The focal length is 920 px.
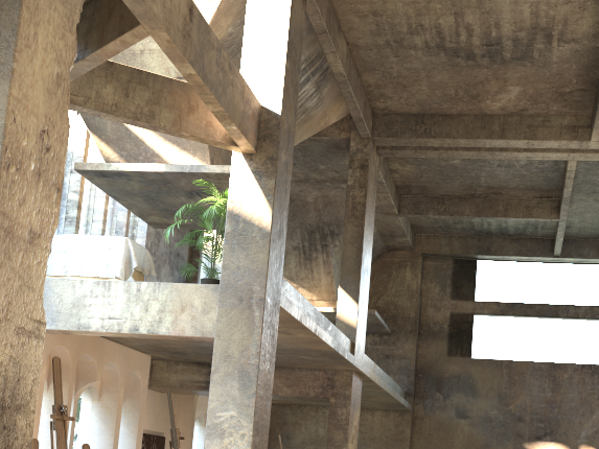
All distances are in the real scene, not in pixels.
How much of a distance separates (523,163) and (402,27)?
22.2 ft

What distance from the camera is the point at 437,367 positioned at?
2751 centimetres

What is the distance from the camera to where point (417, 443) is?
26974 mm

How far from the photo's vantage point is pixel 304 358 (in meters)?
17.3

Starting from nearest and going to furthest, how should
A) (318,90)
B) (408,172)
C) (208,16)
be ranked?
(208,16) < (318,90) < (408,172)

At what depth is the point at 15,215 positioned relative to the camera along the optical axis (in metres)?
5.03

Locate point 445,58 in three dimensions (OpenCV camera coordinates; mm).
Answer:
(2687, -2991, 17257)

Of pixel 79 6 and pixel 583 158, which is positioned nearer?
pixel 79 6

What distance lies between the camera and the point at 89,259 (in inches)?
532

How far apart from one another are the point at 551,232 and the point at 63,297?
699 inches

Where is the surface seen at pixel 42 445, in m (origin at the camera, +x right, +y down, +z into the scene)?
(-4.30, 3.70, 15.44)

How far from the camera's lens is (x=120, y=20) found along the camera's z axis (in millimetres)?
9568

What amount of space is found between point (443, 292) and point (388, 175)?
646 centimetres

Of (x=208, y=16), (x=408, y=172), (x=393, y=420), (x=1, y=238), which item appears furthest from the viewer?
(x=393, y=420)

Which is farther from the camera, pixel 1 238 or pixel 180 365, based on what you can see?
pixel 180 365

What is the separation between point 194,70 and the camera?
10.1 meters

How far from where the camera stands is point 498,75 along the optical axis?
57.9ft

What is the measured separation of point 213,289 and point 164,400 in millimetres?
9069

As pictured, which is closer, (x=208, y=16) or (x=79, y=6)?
(x=79, y=6)

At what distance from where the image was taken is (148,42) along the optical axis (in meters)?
14.8

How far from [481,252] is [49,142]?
23.6 metres

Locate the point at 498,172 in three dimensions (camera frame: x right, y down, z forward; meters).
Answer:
(4.86, -1.27, 22.62)

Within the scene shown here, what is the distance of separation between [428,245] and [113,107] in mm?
18027
